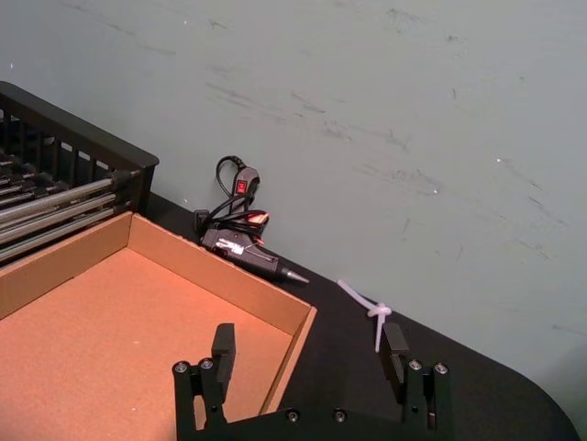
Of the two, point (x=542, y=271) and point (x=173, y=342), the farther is point (x=542, y=271).
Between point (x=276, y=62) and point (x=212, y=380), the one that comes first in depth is point (x=212, y=380).
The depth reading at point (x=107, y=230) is 31.8 centimeters.
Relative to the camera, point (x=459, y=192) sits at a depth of 35.7 centimeters.
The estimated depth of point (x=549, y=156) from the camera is 32.2 centimeters.
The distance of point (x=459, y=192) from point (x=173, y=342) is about 29.6 centimeters.
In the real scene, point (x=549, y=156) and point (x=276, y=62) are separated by 27.3 centimeters, point to point.
